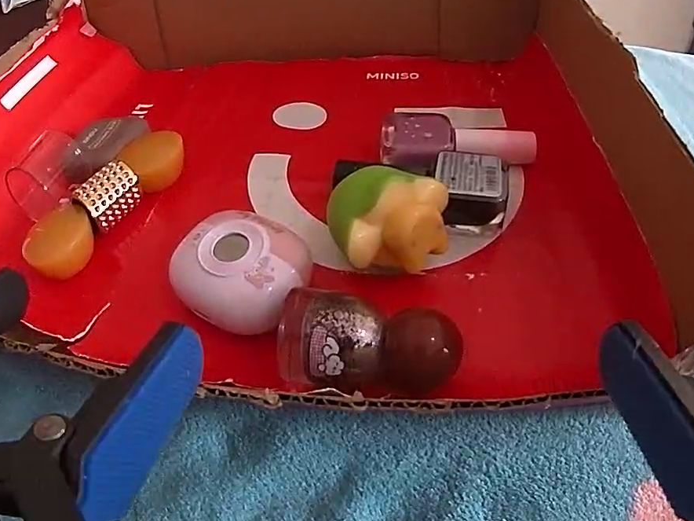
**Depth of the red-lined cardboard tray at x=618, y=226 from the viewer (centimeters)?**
17.8cm.

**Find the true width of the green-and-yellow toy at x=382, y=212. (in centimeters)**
4.3cm.

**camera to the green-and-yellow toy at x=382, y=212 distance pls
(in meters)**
0.170m.

